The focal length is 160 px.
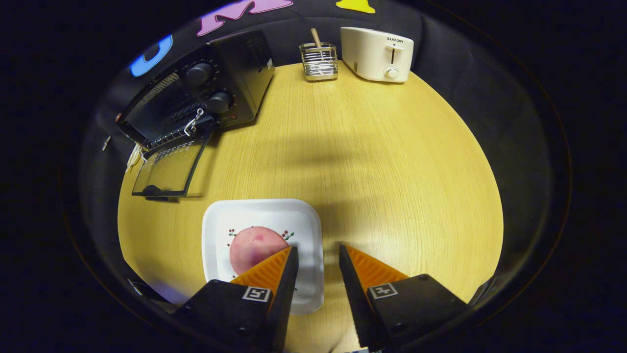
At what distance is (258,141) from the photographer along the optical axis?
0.219m

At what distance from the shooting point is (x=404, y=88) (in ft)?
0.876

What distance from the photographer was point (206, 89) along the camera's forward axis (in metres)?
0.131

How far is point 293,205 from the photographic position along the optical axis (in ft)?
0.542

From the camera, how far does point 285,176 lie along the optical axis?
19.0 centimetres

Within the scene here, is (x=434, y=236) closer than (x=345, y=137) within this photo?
Yes

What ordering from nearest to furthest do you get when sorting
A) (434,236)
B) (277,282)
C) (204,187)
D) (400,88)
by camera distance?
(277,282) < (434,236) < (204,187) < (400,88)

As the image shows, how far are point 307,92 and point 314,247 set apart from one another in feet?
0.987

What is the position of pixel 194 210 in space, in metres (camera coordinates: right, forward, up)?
(-0.185, 0.177, -0.054)

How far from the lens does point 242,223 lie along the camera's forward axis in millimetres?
166

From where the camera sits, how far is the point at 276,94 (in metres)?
0.273

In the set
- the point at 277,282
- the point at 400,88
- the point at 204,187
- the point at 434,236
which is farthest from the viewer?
the point at 400,88

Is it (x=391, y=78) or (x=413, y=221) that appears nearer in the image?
(x=413, y=221)

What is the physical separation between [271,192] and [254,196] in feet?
0.076

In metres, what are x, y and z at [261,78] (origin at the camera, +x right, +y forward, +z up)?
(-0.106, 0.224, 0.217)

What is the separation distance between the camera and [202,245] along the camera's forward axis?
140mm

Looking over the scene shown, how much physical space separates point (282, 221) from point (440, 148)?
0.263 m

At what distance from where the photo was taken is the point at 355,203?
171 millimetres

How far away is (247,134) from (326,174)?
0.500 ft

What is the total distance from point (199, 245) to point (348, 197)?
0.735 ft

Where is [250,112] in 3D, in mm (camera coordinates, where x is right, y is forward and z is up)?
(-102, 201, 114)

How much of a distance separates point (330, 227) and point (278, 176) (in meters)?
0.093

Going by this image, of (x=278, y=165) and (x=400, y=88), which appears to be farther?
(x=400, y=88)
